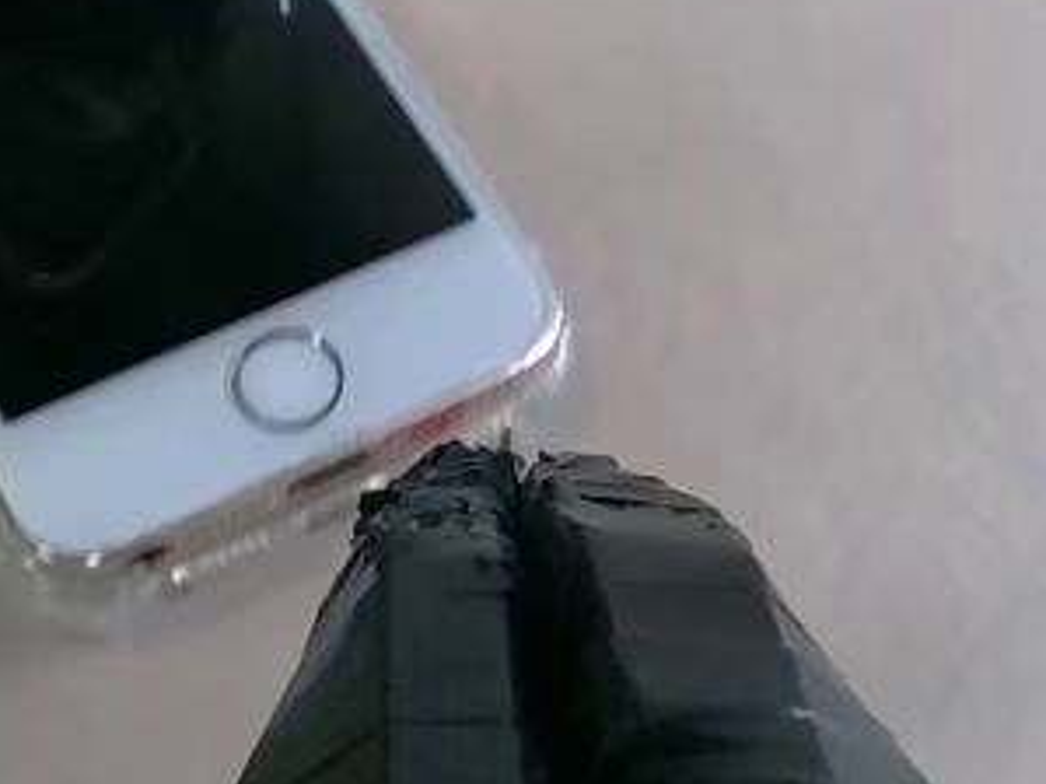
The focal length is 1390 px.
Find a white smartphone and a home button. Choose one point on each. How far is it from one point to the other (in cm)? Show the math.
White smartphone: at (201, 250), depth ≈ 14.3 cm
Home button: at (288, 379), depth ≈ 13.7 cm
Gap in the image plane ≈ 1.6 cm
Depth gap = 14.3 − 13.7 = 0.6 cm
Total distance = √(gap in the image plane² + depth gap²) = √(1.6² + 0.6²) = 1.7 cm
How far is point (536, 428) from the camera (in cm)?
14.1
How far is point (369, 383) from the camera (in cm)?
13.7
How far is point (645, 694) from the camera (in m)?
0.064
